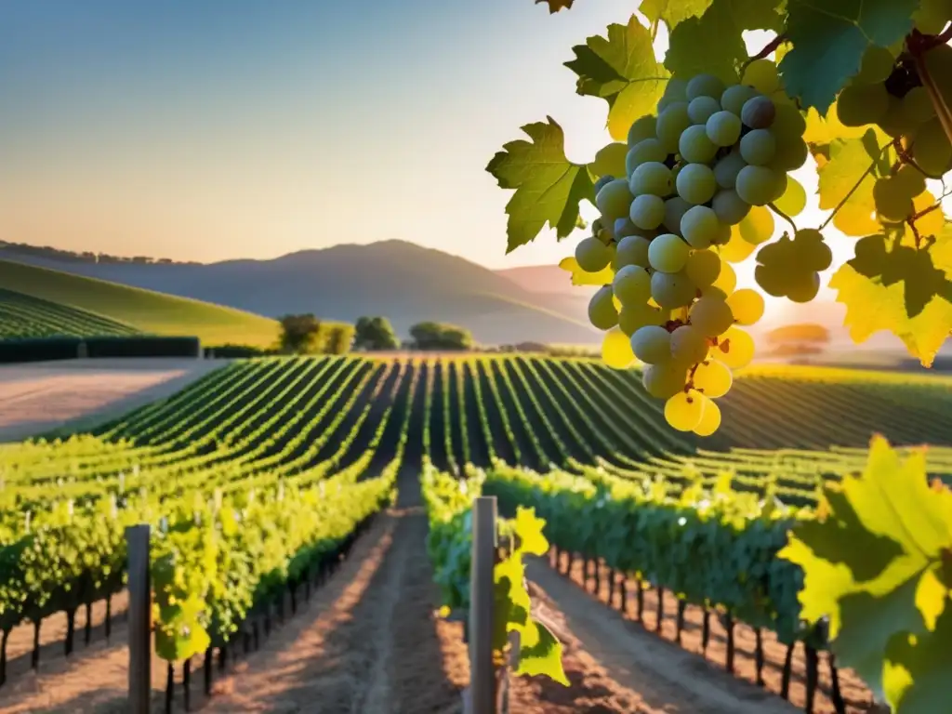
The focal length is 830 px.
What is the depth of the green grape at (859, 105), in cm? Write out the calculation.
Endpoints: (836, 104), (888, 104)
Actual size ≈ 2.6 cm
Apparent size = 888 - 836 = 52 px
Distance = focal length · actual size / apparent size = 830 · 2.6 / 52 = 41.5 cm
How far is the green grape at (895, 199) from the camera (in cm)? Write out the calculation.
Endpoints: (894, 176), (894, 222)
Actual size ≈ 2.8 cm
Apparent size = 222 - 176 = 46 px
Distance = focal length · actual size / apparent size = 830 · 2.8 / 46 = 50.5 cm
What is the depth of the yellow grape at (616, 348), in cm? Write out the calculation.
Endpoints: (618, 328), (618, 369)
Actual size ≈ 2.7 cm
Apparent size = 369 - 328 = 41 px
Distance = focal length · actual size / apparent size = 830 · 2.7 / 41 = 54.7 cm
